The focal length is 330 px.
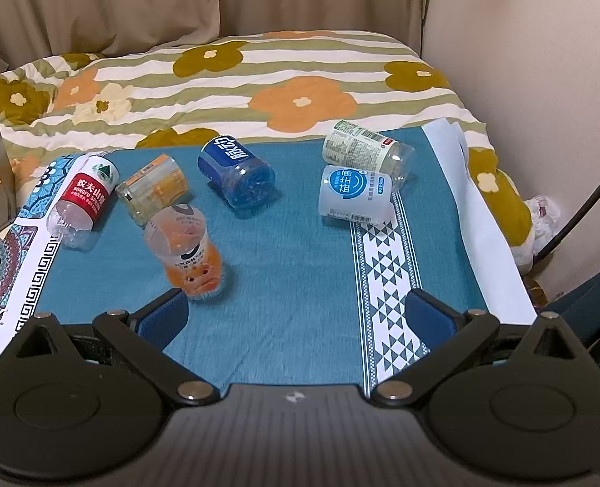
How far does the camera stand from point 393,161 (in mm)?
378

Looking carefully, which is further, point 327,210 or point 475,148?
point 475,148

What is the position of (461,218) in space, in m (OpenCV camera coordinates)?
(0.184, -0.025, 0.355)

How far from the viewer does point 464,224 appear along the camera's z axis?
341 mm

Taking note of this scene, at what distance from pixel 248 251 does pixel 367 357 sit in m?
0.171

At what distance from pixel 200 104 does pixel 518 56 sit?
36.54 inches

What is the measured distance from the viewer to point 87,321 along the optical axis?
319 mm

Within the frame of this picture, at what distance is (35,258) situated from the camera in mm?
365

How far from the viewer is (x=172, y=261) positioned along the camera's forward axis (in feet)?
0.910

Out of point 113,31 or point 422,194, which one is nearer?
point 422,194

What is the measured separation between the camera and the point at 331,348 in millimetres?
306

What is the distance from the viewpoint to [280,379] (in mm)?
289

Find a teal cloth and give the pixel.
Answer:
(289, 259)

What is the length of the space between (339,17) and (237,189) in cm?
130.3

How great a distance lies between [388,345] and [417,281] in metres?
0.079

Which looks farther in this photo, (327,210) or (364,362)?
(327,210)

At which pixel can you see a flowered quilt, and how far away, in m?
[221, 77], 0.952 m

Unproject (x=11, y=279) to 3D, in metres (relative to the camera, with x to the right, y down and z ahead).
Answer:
(-0.399, 0.063, 0.343)

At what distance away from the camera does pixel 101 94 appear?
3.223 feet
